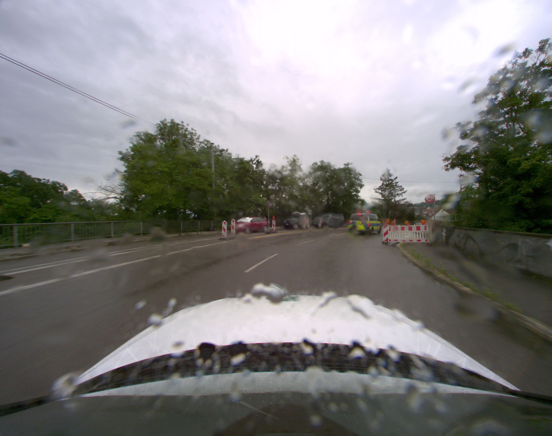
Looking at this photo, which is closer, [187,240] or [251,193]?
[187,240]

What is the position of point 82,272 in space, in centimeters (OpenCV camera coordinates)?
(-540, 150, 565)

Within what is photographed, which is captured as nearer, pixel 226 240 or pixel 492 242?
pixel 492 242

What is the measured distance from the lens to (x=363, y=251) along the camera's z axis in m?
9.43

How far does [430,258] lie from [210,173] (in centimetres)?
1655

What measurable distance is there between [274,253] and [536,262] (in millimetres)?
7358

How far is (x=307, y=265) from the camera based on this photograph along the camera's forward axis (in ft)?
21.7

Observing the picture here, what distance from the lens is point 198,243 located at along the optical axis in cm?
1166

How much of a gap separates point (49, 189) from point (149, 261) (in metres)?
62.4

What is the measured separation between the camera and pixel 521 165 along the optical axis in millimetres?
11242

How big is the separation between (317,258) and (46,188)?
66.4m

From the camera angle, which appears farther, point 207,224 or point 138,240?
point 207,224

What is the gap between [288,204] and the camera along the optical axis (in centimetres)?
2722

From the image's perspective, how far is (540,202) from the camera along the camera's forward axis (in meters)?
12.4

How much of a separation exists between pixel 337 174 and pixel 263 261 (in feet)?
93.0

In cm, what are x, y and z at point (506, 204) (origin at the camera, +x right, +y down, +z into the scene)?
(1471, -77, 1340)

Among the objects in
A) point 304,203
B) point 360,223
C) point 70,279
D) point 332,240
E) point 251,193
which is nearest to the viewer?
point 70,279

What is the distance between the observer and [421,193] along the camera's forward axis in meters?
14.4

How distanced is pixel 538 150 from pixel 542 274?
12512mm

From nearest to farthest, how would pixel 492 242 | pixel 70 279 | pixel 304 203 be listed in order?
1. pixel 70 279
2. pixel 492 242
3. pixel 304 203

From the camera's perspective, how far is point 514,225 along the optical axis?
12720 mm

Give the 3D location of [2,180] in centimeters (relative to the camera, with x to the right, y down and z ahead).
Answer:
(-4874, -624, 3635)

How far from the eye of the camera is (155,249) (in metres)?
9.53
